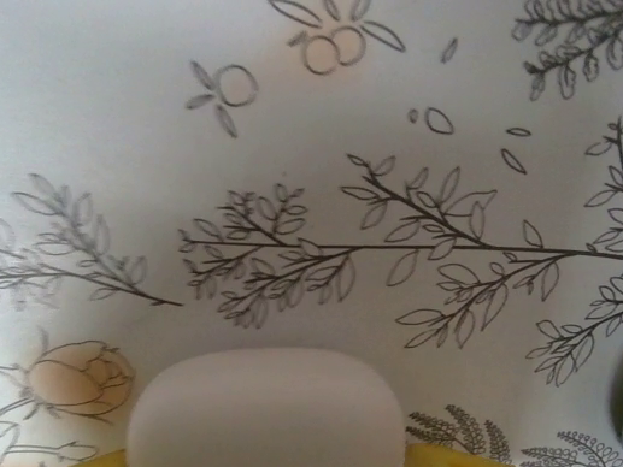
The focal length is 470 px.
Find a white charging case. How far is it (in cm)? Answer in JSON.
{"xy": [265, 463], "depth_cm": 7.1}
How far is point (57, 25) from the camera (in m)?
0.064
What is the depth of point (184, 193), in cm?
7.3
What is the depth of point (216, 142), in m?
0.070
